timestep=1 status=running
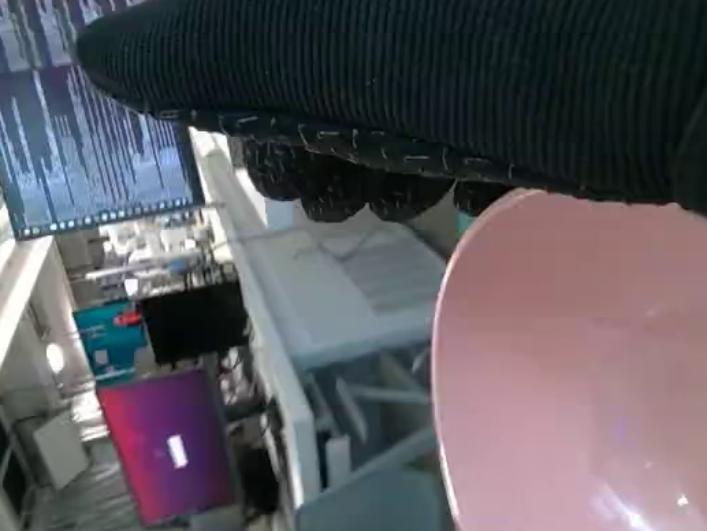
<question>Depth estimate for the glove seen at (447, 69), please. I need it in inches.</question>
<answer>about 2.3 inches</answer>
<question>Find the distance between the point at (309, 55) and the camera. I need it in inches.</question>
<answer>about 2.5 inches</answer>
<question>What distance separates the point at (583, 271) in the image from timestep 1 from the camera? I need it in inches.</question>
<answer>about 6.5 inches</answer>
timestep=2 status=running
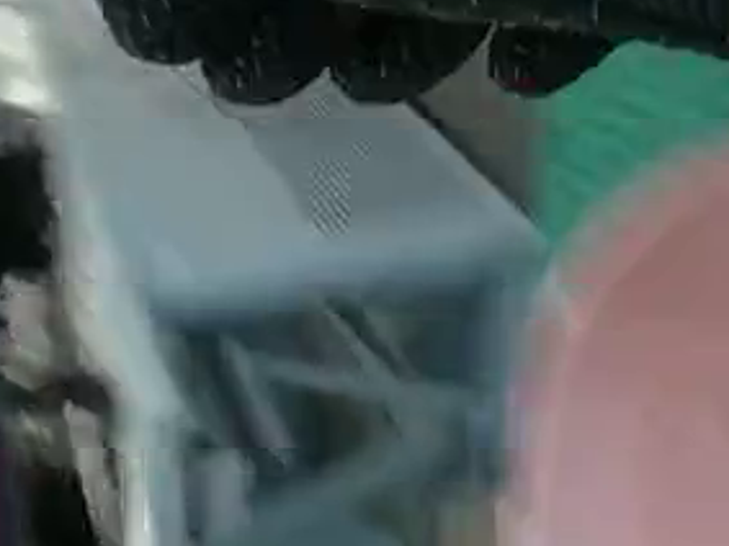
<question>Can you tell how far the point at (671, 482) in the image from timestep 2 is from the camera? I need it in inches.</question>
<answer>about 9.3 inches</answer>
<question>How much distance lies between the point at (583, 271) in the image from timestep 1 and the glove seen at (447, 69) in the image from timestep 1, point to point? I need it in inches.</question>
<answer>about 4.9 inches</answer>
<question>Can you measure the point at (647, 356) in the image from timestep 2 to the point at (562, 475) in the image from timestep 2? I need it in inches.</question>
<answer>about 1.4 inches</answer>
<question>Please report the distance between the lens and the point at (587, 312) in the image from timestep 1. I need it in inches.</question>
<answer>about 6.9 inches</answer>
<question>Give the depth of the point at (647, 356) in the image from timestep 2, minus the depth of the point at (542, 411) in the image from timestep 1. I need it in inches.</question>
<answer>1.3 inches</answer>
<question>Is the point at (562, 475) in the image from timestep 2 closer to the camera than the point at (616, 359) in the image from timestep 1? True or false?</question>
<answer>false</answer>
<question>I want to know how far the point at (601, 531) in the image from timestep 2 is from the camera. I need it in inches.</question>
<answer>about 9.6 inches</answer>
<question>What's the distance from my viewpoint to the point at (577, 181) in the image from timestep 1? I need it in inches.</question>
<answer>about 2.2 inches</answer>
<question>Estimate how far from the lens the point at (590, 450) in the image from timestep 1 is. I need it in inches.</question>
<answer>about 7.7 inches</answer>
